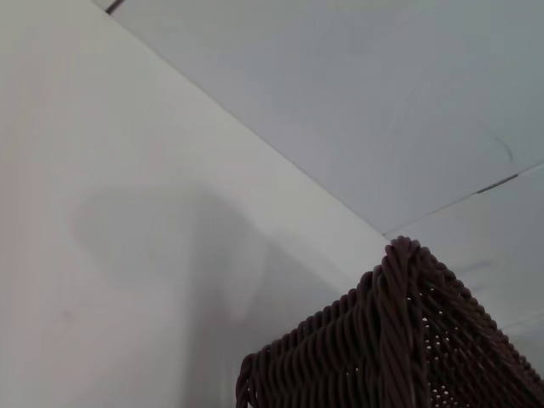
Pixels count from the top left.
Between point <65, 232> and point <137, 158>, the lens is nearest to point <65, 232>.
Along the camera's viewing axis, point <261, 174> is 43.7 cm out.
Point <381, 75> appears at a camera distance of 42.6 cm.
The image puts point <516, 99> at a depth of 45.7 cm.
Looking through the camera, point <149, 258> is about 28.4 cm away.
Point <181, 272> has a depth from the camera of 29.9 cm.
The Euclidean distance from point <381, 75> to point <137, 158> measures 21.7 cm.
